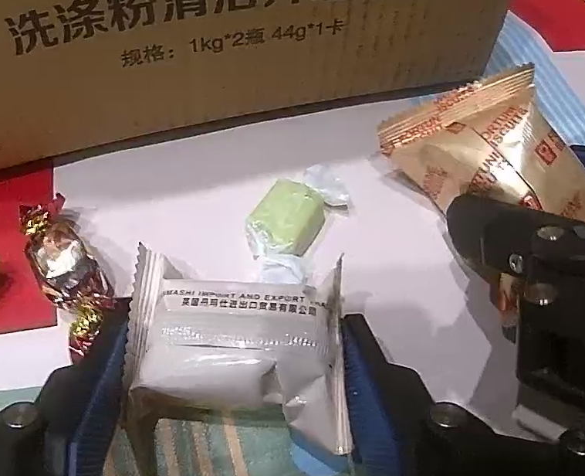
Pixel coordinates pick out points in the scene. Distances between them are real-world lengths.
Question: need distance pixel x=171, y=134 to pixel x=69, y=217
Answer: roughly 49 millimetres

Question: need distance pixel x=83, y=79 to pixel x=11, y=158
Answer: roughly 43 millimetres

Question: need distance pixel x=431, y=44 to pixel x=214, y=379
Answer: roughly 140 millimetres

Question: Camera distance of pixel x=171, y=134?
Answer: roughly 169 millimetres

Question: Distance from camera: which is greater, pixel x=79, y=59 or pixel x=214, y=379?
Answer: pixel x=79, y=59

